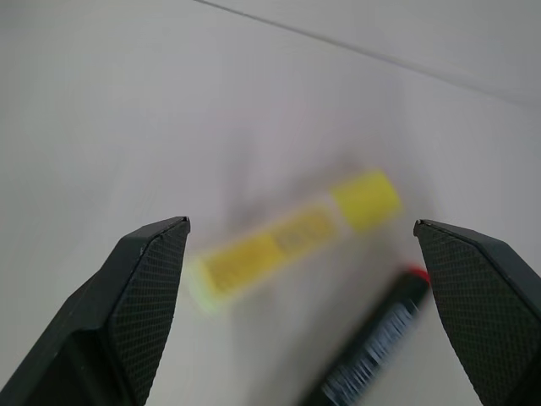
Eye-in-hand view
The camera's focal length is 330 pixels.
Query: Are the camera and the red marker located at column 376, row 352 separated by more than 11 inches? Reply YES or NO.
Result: NO.
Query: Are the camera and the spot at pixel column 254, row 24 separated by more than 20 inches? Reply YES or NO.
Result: NO.
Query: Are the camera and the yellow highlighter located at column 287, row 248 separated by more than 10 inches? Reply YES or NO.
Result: NO.
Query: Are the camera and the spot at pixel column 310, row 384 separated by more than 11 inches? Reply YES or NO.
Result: NO.
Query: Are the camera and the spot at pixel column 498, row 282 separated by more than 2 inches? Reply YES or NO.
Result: YES.
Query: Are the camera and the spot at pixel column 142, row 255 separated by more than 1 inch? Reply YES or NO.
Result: YES.
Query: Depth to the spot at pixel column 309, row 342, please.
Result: Approx. 5.8 inches.
